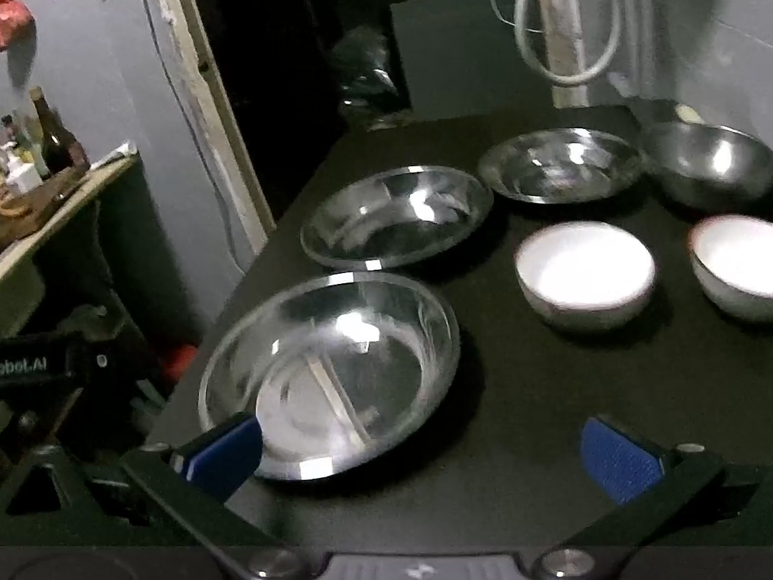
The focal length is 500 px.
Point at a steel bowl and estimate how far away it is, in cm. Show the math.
Pixel: (390, 219)
Edge pixels: (304, 248), (486, 188)
Size in pixels = √((486 - 304)² + (248 - 188)²) = 192 px
Real size ≈ 16.2 cm
Distance from the camera = focal length · real size / size in pixels = 500 · 16.2 / 192 = 42.2 cm
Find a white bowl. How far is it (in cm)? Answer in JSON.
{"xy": [586, 276], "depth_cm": 32.0}
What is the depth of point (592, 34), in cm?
73.0
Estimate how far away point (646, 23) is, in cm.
60.8
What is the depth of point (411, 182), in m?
0.463
